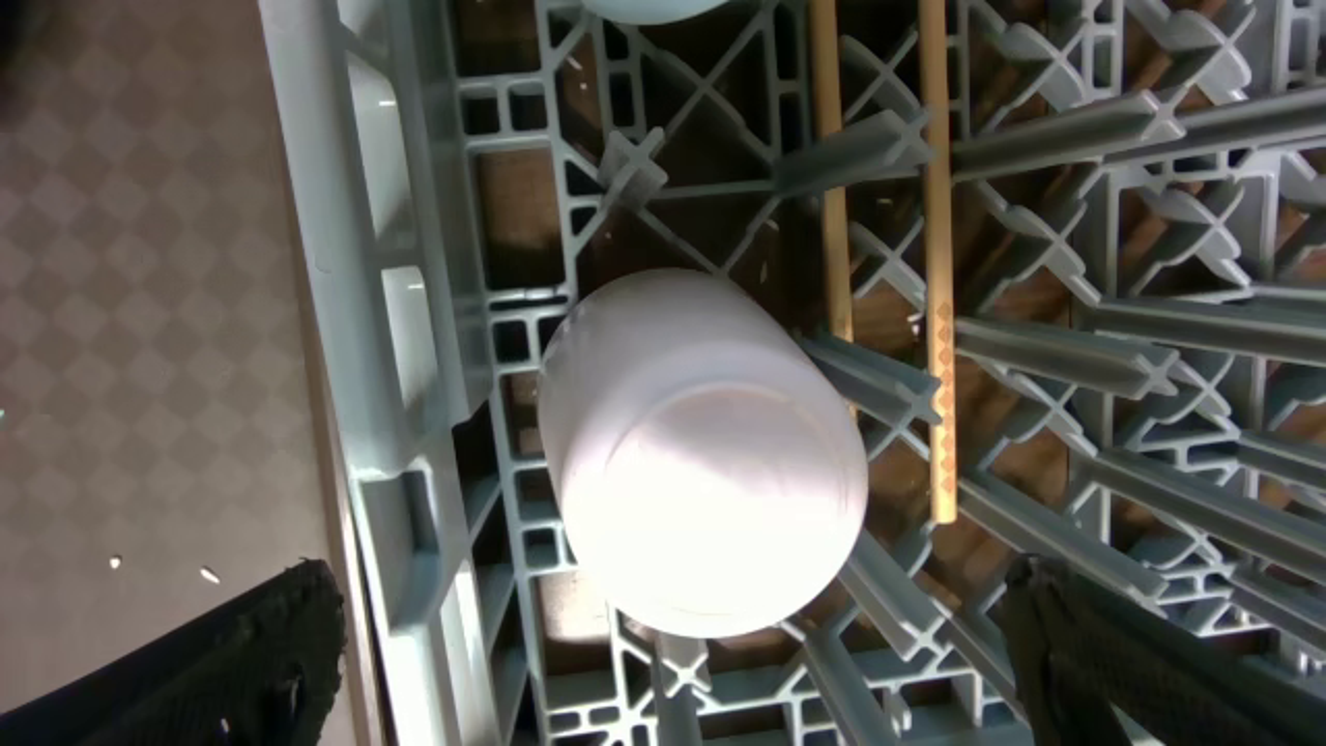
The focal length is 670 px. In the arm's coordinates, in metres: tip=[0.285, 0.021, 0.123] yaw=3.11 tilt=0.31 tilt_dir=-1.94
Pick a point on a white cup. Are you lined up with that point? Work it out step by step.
White cup: at (701, 438)
Going straight down, the gripper lands at: (641, 548)
Offset right in the picture ≈ 0.010 m
Offset up in the picture ≈ 0.019 m
Picture right, in the arm's axes = (cos(yaw), sin(yaw)) = (cos(3.11), sin(3.11)) = (-1.000, 0.032)
Picture up, in the arm's axes = (-sin(yaw), cos(yaw)) = (-0.032, -1.000)
Move = offset right × picture right + offset up × picture up = 0.010 × (-1.000, 0.032) + 0.019 × (-0.032, -1.000) = (-0.011, -0.019) m
Goal = tip + move = (0.285, 0.021) + (-0.011, -0.019) = (0.274, 0.002) m
Distance to move = √((-0.011)² + (-0.019)²) = 0.022 m
Lined up (within 0.02 m)? 0.022 ≥ 0.02, so no
